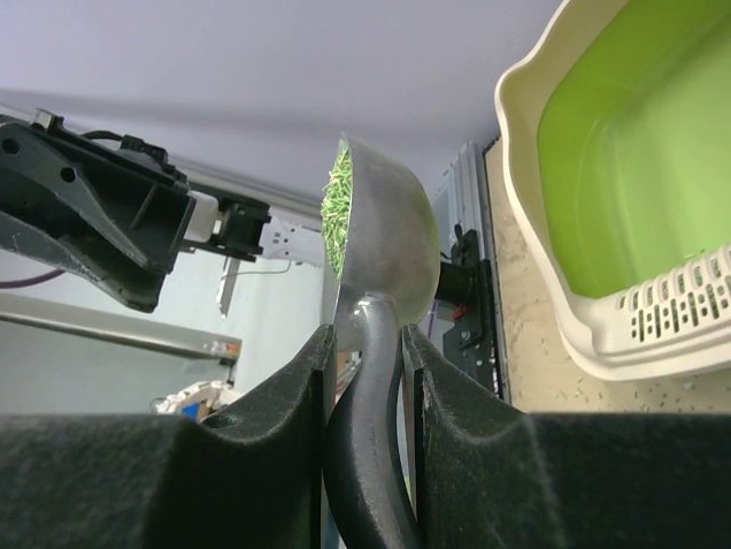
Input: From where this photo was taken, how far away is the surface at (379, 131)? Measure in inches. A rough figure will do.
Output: 33 inches
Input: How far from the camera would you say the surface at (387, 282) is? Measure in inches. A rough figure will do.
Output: 6 inches
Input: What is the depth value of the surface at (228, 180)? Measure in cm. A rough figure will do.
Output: 97 centimeters
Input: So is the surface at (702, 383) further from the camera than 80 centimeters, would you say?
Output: No
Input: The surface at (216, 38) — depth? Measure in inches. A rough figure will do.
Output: 27 inches
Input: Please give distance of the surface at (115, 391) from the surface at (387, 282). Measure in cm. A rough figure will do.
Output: 305 centimeters
